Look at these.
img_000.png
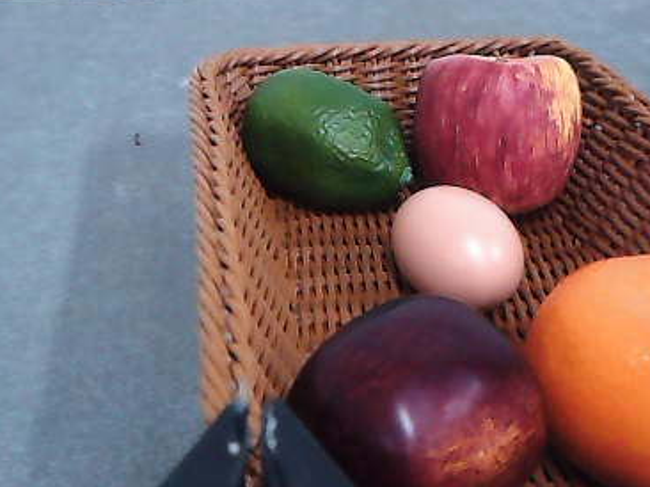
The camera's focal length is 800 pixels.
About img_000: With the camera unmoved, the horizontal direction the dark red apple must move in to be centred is left.
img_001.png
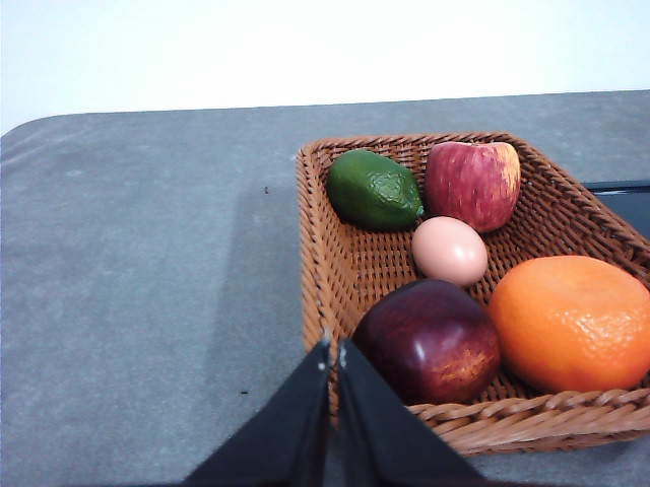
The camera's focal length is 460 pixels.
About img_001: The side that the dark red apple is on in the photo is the right.
